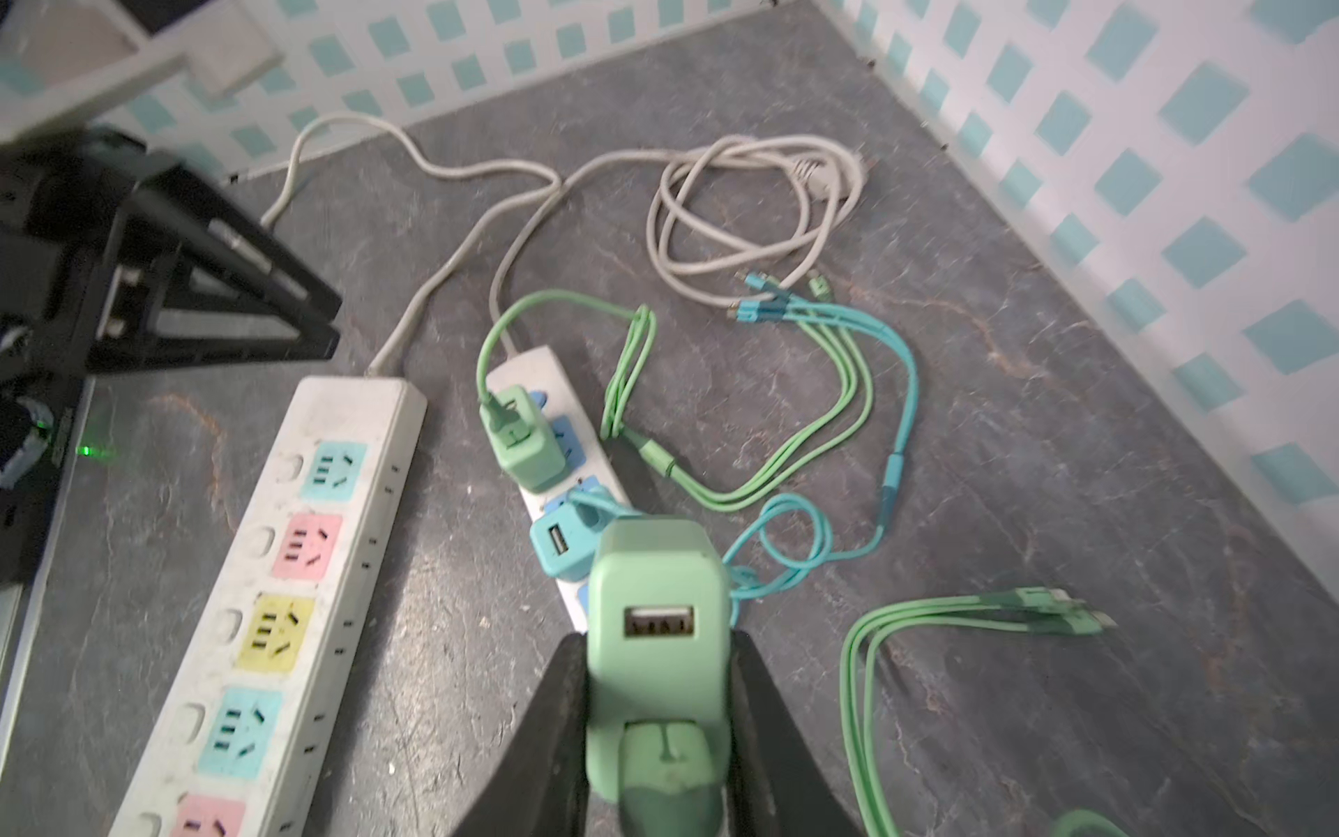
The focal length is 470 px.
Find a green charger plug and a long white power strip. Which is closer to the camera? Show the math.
Green charger plug: at (657, 640), depth ≈ 8.2 cm
Long white power strip: at (230, 762), depth ≈ 22.7 cm
Depths: 8.2 < 22.7
Answer: green charger plug
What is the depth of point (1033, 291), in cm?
32.2
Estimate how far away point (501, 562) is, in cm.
28.2
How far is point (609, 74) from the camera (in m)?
0.469
